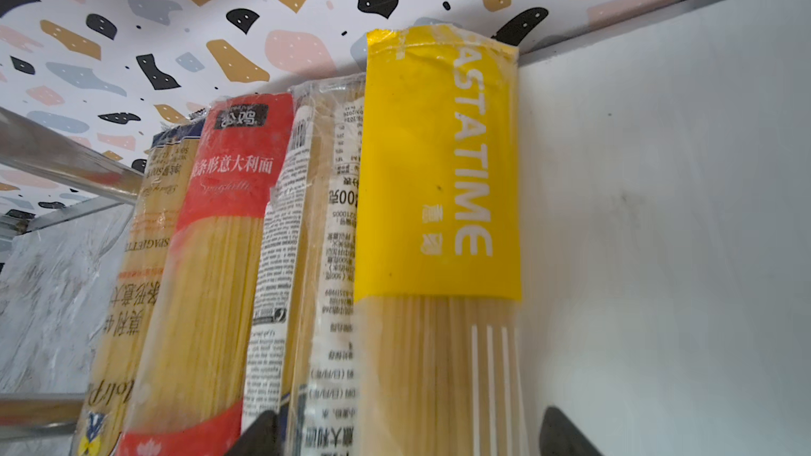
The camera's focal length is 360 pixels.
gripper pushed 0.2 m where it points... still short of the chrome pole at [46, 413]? No
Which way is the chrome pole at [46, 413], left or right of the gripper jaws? Confirmed: left.
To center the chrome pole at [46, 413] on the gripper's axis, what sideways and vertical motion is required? You'd move 0.227 m to the left and 0.115 m down.
